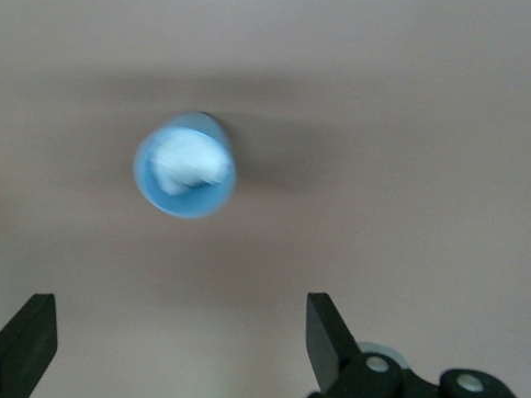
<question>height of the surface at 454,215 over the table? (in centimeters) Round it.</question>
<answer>It's 0 centimetres up.</answer>
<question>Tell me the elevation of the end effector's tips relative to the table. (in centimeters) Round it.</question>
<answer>I'd estimate 29 centimetres.</answer>
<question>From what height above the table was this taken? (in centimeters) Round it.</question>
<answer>The camera is at 42 centimetres.</answer>
